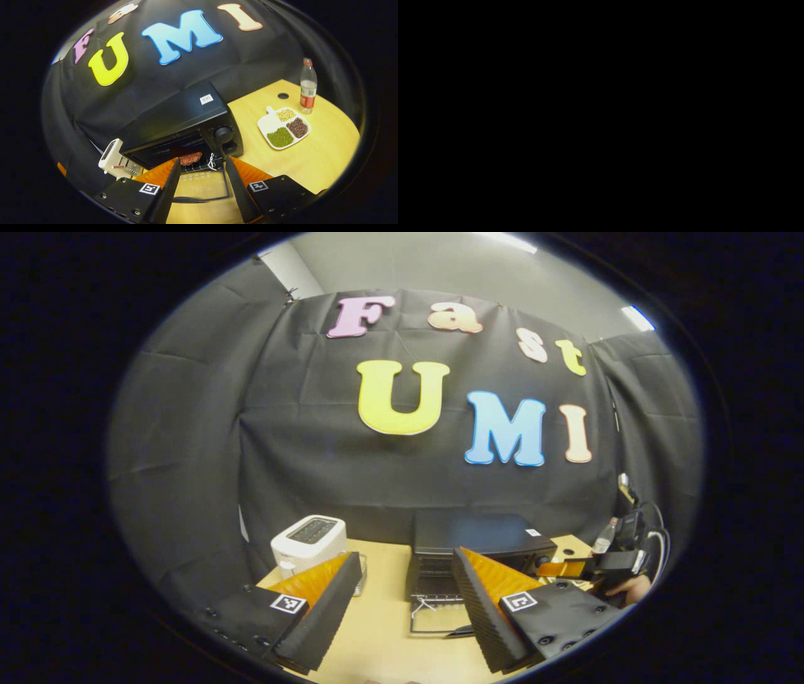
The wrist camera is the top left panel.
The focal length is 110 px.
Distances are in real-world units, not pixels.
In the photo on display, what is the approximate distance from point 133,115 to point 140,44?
18.05 inches

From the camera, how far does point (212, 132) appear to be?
0.729 feet

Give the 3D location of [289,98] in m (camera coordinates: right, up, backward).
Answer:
(0.402, 0.073, -0.357)

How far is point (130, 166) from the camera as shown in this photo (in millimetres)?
355

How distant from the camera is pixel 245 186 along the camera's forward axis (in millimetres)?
64

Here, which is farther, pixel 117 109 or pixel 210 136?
pixel 117 109

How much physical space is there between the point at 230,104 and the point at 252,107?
0.121 m

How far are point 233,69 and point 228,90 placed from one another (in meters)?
0.119

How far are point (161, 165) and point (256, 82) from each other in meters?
0.580

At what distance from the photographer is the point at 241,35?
0.393 m

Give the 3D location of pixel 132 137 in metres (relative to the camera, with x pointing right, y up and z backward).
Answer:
(-0.210, -0.091, -0.289)

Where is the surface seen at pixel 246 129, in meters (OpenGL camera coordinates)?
(0.170, -0.070, -0.359)

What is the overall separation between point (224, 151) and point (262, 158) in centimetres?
12.0

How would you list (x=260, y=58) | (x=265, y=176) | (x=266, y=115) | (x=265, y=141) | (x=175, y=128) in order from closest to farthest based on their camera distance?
1. (x=265, y=176)
2. (x=175, y=128)
3. (x=265, y=141)
4. (x=266, y=115)
5. (x=260, y=58)

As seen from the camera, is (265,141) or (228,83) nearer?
(265,141)

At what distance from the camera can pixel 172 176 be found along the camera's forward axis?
90 millimetres

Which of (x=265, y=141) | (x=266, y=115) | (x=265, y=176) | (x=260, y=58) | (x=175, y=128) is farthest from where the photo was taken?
(x=260, y=58)

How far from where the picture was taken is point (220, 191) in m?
0.196

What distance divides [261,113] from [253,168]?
349 millimetres

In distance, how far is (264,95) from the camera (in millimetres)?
467

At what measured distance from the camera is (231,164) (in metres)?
0.116

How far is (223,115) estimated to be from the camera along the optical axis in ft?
0.667
